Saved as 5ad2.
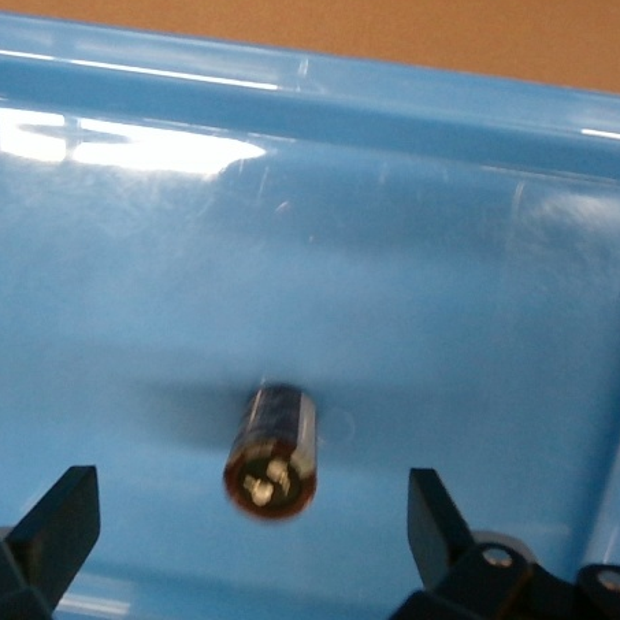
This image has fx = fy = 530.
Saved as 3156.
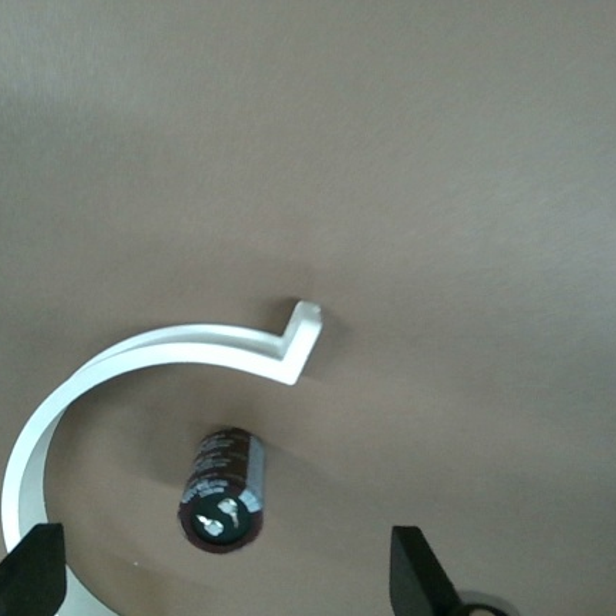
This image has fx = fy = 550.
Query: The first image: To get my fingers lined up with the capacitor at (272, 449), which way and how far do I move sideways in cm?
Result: right 0.6
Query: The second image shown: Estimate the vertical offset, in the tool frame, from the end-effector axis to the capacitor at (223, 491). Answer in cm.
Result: up 1.3
